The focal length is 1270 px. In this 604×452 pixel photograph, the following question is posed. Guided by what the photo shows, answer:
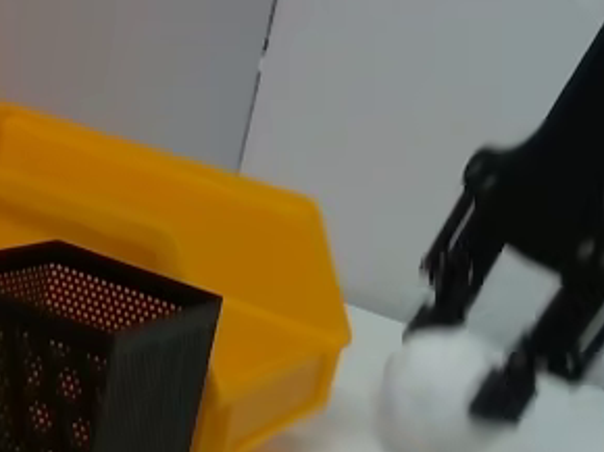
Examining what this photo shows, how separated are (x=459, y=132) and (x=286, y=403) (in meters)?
0.386

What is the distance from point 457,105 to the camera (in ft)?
2.963

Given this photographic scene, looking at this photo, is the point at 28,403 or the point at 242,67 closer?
the point at 28,403

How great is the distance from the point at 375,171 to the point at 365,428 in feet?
0.963

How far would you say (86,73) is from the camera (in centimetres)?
75.8

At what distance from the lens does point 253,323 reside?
2.085 ft

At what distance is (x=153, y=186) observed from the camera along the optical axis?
0.651m

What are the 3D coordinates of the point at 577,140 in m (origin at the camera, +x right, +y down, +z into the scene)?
(0.096, -0.030, 0.438)

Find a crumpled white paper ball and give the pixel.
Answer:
[440,405]

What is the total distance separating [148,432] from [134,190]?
9.59 inches

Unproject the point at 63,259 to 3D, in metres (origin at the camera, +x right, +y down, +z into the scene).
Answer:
(-0.088, 0.013, 0.482)

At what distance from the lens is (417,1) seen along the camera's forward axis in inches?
35.48

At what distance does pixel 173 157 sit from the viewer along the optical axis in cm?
65.2

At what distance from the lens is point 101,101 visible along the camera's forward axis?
78.0 centimetres

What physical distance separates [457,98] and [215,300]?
489mm

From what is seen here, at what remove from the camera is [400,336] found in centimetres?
88.0

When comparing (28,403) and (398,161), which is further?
(398,161)

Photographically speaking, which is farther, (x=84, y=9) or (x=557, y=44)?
(x=557, y=44)
